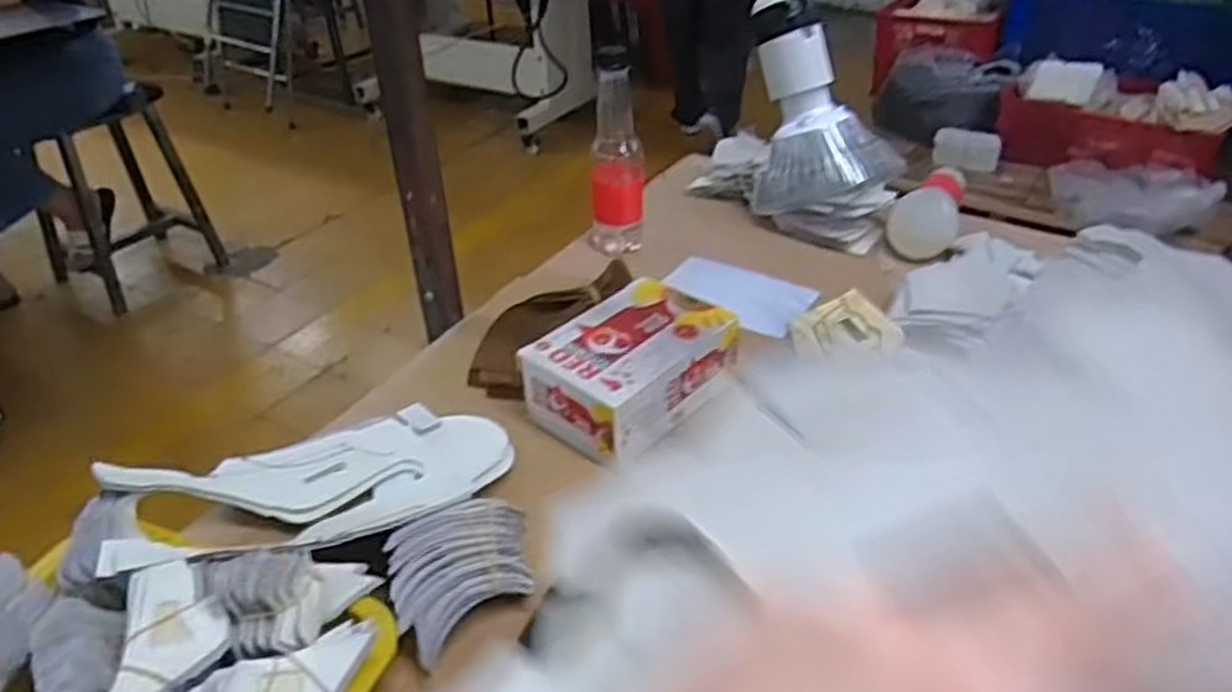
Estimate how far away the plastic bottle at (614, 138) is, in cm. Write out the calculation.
Edges: (618, 45), (618, 257)
Physical size ~ 22.5 cm
Size in the image = 257 - 45 = 212 px
Focal length ~ 860 px
Distance from the camera = focal length * physical size / size in the image = 860 * 22.5 / 212 = 91.3 cm
